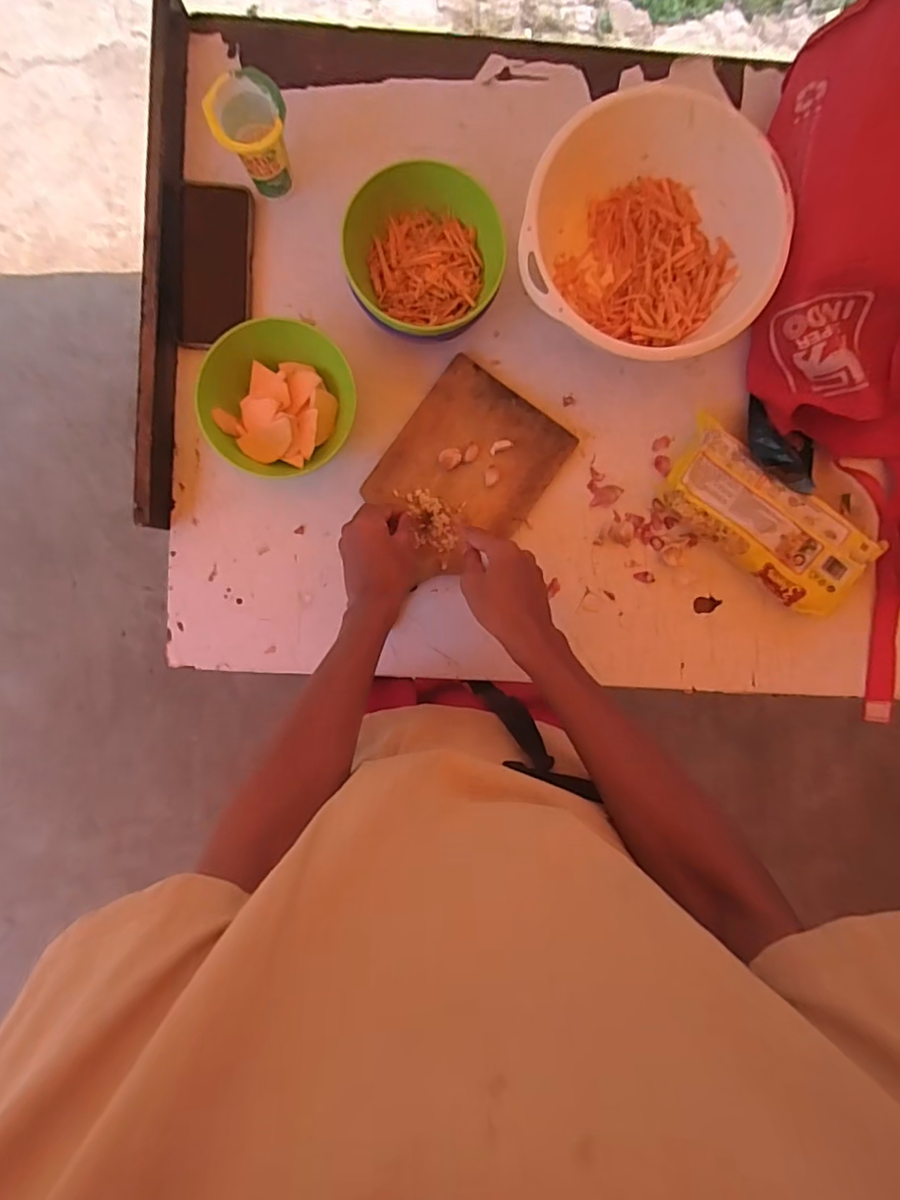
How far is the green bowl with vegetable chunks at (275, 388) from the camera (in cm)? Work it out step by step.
Opposite edges: (195, 397), (356, 397)
Physical size ≈ 16.6 cm
Size in pixels = 356 - 195 = 161 px
Focal length ≈ 560 px
Distance from the camera = focal length · physical size / size in pixels = 560 · 16.6 / 161 = 57.7 cm
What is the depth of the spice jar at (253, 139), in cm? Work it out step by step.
Opposite edges: (211, 86), (291, 187)
Physical size ≈ 12.7 cm
Size in pixels = √((291 - 211)² + (187 - 86)²) = 129 px
Distance from the camera = focal length · physical size / size in pixels = 560 · 12.7 / 129 = 55.1 cm
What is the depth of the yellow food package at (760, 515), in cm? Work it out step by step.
Opposite edges: (677, 458), (851, 589)
Physical size ≈ 23.4 cm
Size in pixels = √((851 - 677)² + (589 - 458)²) = 218 px
Distance from the camera = focal length · physical size / size in pixels = 560 · 23.4 / 218 = 60.1 cm
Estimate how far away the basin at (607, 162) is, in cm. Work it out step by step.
Opposite edges: (655, 82), (655, 360)
Physical size ≈ 28.4 cm
Size in pixels = 360 - 82 = 278 px
Distance from the camera = focal length · physical size / size in pixels = 560 · 28.4 / 278 = 57.2 cm
